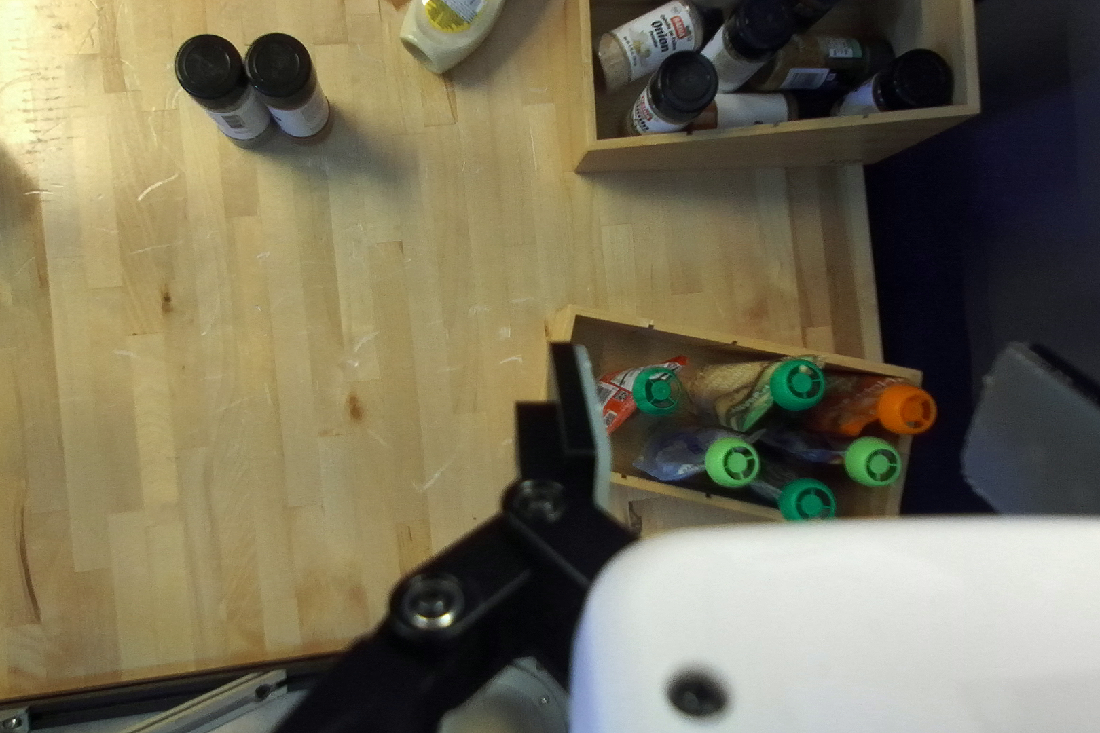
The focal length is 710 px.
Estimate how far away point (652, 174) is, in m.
0.614
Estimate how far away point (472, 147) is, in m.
0.602
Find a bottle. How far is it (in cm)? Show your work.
Location: (277, 60)
Edge pixels: (261, 99), (317, 77)
Size in the image = √((317 - 261)² + (99 - 77)²) = 60 px
True size ≈ 4.1 cm
Distance = focal length · true size / size in the image = 710 · 4.1 / 60 = 48.5 cm
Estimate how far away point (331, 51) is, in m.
0.594
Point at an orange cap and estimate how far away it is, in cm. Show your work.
Location: (906, 406)
Edge pixels: (907, 384), (907, 434)
Size in the image = 434 - 384 = 50 px
True size ≈ 3.2 cm
Distance = focal length · true size / size in the image = 710 · 3.2 / 50 = 45.4 cm
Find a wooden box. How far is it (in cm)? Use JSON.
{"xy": [630, 342], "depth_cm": 60.5}
